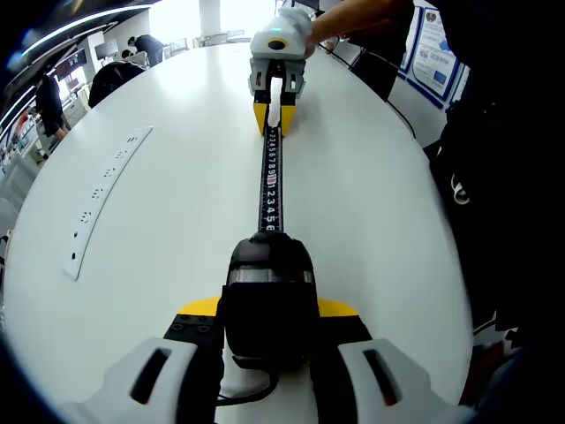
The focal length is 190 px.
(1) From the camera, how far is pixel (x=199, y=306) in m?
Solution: 0.088
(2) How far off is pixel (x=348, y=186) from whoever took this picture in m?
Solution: 0.219
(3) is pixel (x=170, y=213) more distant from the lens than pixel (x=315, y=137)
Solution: No.
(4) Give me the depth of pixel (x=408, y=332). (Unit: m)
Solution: 0.126
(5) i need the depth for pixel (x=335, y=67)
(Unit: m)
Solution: 0.641
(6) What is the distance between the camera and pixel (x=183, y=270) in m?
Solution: 0.150
